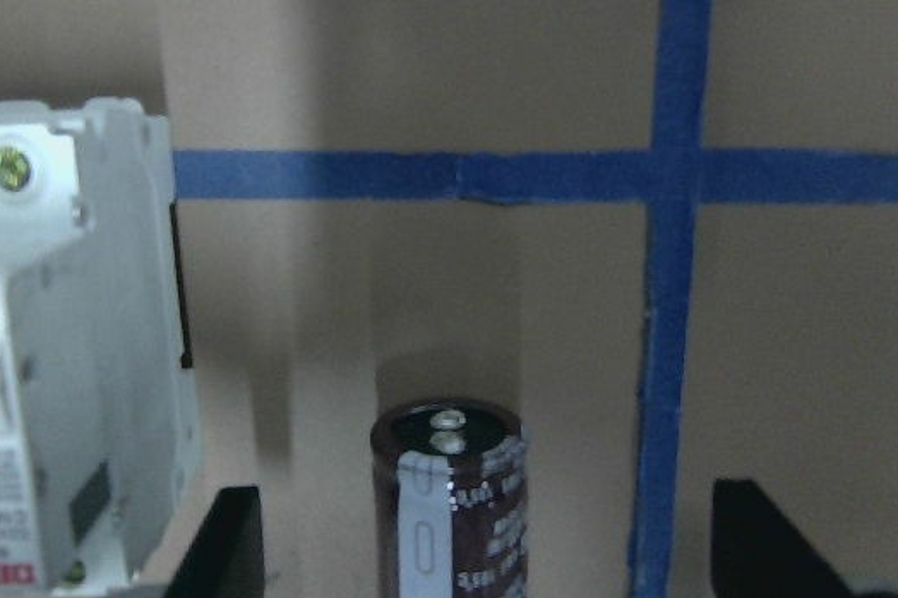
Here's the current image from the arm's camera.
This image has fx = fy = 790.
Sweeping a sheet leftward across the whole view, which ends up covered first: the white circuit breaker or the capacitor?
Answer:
the capacitor
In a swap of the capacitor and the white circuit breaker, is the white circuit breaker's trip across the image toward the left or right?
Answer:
right
